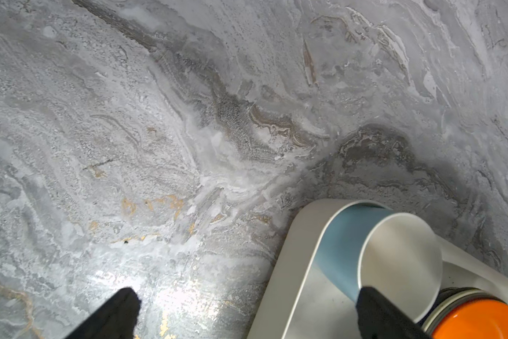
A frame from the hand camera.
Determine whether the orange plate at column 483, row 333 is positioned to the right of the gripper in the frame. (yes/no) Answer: yes
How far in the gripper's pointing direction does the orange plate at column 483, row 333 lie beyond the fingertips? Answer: around 117 millimetres
